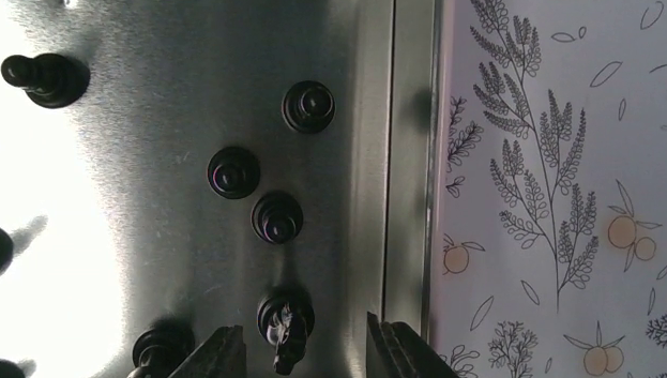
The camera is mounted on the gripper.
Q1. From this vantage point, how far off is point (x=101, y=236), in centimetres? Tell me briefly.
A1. The distance between the lens and point (x=101, y=236) is 13.7 cm.

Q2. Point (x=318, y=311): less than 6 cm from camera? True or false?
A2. false

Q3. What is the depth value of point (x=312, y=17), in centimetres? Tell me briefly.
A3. Measured from the camera, point (x=312, y=17) is 14.0 cm away.

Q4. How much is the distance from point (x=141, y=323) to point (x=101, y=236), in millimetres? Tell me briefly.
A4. The Euclidean distance from point (x=141, y=323) to point (x=101, y=236) measures 31 mm.

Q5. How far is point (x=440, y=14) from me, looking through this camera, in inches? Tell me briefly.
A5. The distance from the camera to point (x=440, y=14) is 5.6 in.

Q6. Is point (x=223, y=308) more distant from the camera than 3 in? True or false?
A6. true

